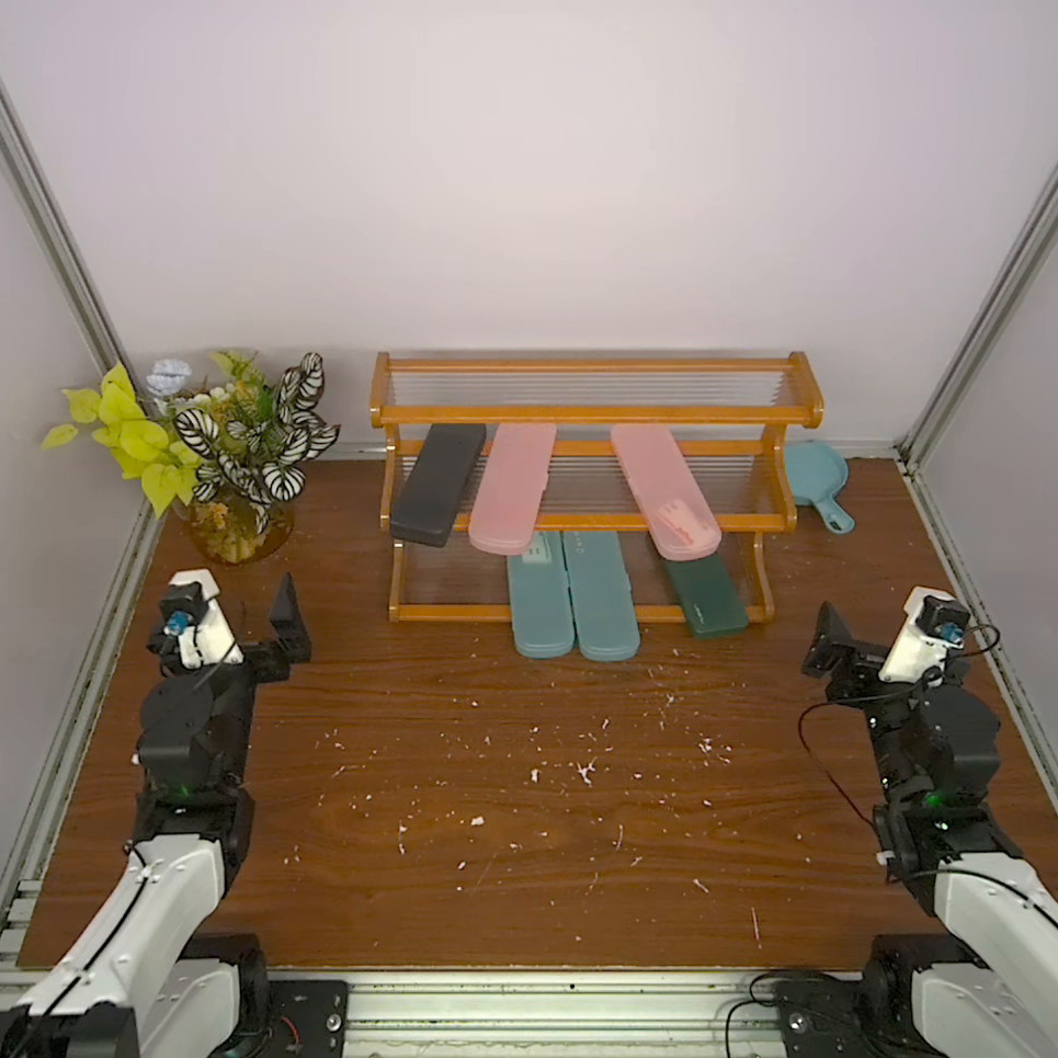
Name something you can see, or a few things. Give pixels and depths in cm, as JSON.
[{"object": "dark green pencil case", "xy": [714, 605], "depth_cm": 100.6}, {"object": "orange wooden shelf rack", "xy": [659, 482], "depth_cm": 96.0}, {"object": "potted plant in vase", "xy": [224, 454], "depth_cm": 87.9}]
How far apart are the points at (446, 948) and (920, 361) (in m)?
0.976
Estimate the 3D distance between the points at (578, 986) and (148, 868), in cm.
44.6
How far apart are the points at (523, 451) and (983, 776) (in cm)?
58.9
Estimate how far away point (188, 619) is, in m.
0.667
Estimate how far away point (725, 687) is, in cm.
97.5
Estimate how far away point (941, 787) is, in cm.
62.4
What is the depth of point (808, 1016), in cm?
74.5
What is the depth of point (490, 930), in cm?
80.7
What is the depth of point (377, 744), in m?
0.931
